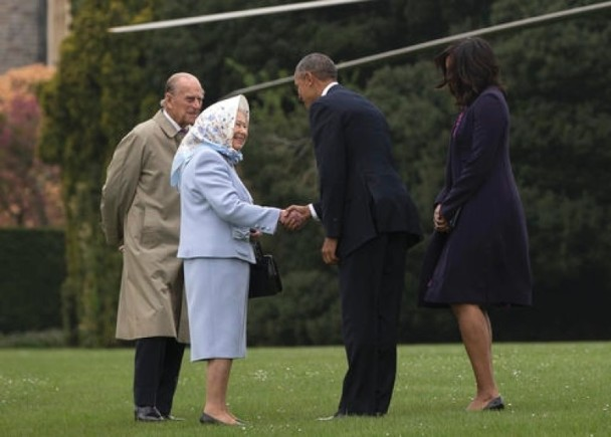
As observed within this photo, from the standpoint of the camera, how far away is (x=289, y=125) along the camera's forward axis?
196 feet

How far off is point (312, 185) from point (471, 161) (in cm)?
3924

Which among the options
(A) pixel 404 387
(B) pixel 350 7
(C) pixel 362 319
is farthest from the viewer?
(B) pixel 350 7

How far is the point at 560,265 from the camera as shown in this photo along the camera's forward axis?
55656mm

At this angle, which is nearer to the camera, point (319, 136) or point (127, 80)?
point (319, 136)

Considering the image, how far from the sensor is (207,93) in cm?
6256

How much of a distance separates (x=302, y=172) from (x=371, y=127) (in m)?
39.9

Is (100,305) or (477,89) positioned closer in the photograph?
(477,89)

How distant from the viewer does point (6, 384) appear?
28.9 metres

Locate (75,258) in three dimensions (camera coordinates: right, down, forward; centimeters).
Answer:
(-393, 69, 6744)

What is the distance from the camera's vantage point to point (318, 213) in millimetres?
19266

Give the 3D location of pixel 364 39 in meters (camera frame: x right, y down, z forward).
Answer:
(0.89, -2.72, 59.75)

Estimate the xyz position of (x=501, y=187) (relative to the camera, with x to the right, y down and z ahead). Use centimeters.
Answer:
(94, -15, 1892)

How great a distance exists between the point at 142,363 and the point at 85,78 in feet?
150

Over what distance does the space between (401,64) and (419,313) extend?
12.3ft

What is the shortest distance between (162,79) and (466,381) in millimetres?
38051

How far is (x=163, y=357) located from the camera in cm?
2047

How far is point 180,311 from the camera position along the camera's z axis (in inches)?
800

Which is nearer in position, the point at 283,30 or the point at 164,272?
the point at 164,272

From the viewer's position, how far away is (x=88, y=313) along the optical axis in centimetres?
6637

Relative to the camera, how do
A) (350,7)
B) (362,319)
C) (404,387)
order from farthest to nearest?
(350,7) > (404,387) > (362,319)

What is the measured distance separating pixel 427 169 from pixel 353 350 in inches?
1474

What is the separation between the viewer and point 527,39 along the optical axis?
54.9 meters
